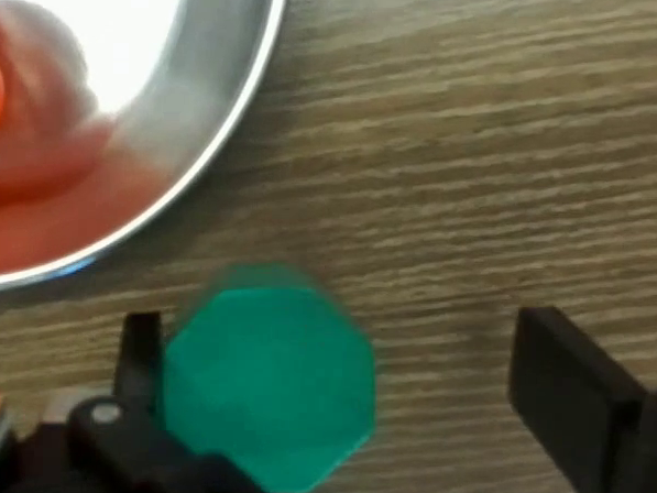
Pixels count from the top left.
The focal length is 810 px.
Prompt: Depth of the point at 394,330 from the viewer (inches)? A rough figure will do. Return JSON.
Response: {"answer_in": 8}

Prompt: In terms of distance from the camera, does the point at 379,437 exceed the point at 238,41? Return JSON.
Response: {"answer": true}

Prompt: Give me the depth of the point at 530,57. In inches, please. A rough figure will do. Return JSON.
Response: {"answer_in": 8}

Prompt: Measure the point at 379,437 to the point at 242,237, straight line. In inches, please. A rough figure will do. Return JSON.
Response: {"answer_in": 2}

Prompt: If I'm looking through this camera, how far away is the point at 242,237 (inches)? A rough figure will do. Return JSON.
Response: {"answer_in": 8}

